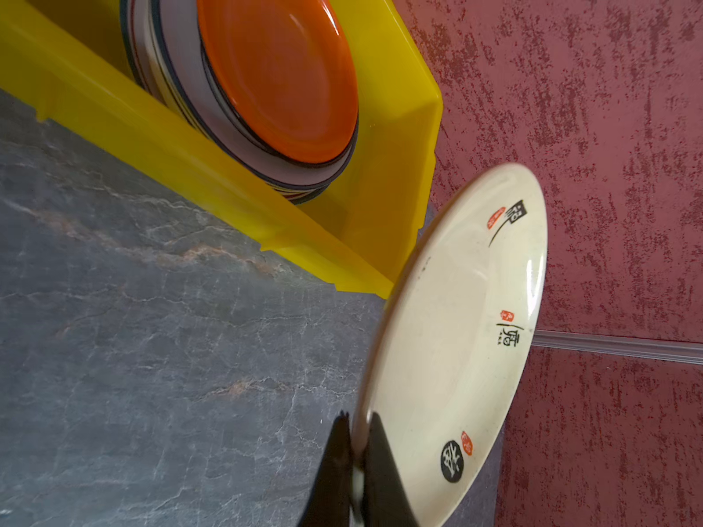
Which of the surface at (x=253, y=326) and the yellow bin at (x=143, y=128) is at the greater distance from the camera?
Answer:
the surface at (x=253, y=326)
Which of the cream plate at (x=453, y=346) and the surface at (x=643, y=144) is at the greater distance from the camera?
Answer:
the surface at (x=643, y=144)
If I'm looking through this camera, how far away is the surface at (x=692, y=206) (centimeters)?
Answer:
around 37.7 cm
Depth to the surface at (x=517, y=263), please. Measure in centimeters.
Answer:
around 16.1 cm
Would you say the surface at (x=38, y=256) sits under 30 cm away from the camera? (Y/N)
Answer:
Y
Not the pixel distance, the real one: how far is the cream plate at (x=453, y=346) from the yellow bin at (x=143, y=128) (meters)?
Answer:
around 0.181 m
